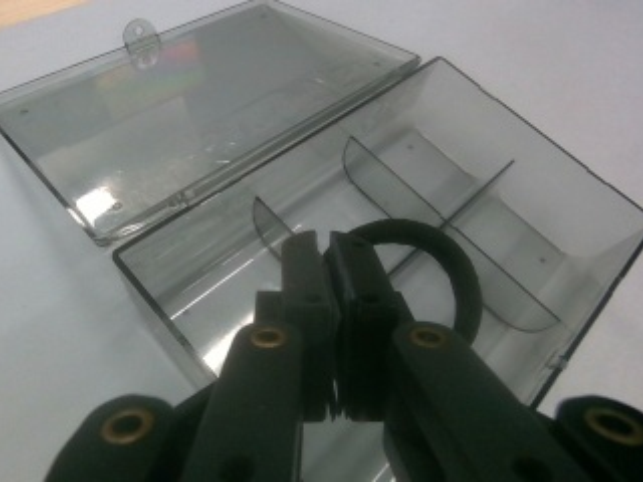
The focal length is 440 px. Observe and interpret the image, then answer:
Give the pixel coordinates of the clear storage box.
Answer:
(561, 191)

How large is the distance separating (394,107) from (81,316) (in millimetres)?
177

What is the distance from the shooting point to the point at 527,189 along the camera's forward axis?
0.23 m

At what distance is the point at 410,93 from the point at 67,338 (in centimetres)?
19.4

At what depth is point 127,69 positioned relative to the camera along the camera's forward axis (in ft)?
0.73

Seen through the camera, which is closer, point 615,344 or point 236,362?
point 236,362

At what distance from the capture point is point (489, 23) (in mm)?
335

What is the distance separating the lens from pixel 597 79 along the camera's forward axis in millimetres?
329

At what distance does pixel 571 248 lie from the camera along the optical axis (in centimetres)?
23.2

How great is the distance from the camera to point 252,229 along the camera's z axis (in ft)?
0.62

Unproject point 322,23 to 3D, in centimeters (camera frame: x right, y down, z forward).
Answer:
(0.0, -14.3, 28.7)

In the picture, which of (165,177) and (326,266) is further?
(165,177)

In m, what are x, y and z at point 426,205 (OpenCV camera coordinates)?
(0.046, -0.016, 0.199)

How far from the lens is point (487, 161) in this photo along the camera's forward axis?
0.776 ft

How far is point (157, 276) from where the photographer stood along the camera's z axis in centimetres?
16.2

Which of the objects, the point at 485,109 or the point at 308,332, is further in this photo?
the point at 485,109

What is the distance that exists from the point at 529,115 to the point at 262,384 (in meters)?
0.29

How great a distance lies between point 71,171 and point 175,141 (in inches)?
1.95

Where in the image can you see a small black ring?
(451, 268)
